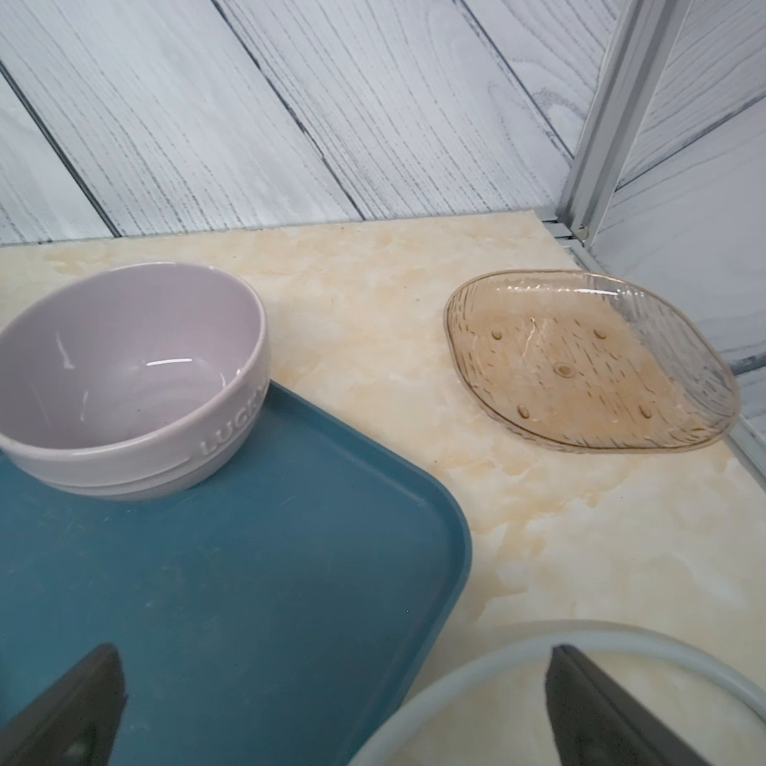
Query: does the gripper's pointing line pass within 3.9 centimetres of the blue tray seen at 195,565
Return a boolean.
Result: False
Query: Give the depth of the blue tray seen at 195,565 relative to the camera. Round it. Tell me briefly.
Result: Roughly 17 centimetres from the viewpoint.
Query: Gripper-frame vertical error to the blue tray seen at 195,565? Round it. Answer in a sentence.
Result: Shift 5 centimetres down.
